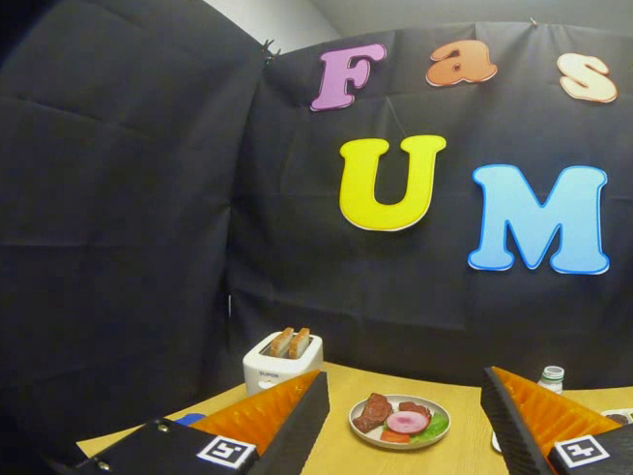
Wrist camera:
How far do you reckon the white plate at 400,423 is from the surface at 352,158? 32.5 inches
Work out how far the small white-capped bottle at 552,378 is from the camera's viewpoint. 13.8 inches
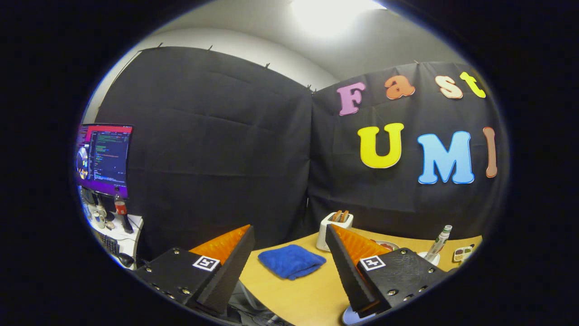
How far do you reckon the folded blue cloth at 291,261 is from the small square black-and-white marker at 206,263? 17.0 inches
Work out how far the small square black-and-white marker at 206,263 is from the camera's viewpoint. 2.3 inches
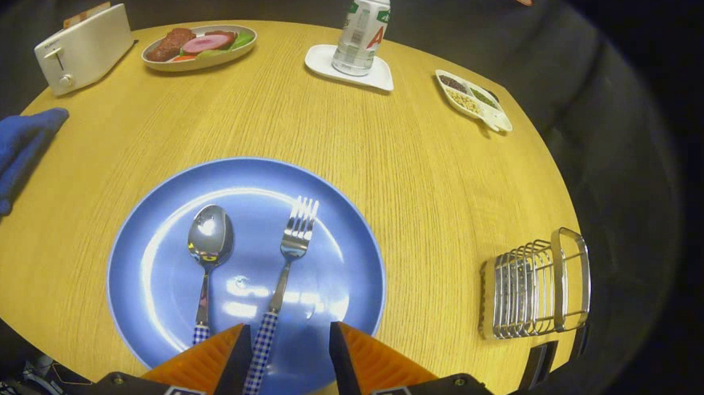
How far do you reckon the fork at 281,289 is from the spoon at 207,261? 2.3 inches
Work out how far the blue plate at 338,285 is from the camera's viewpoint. 7.4 inches
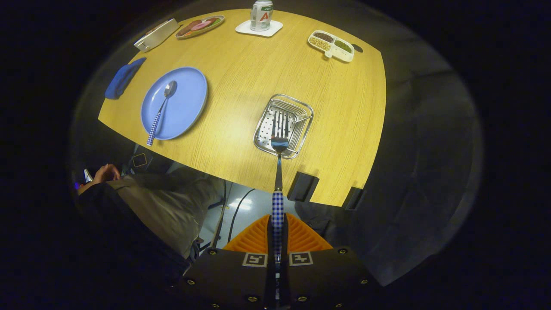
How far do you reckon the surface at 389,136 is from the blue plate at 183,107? 23.4 inches
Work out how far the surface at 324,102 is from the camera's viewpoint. 12.2 inches
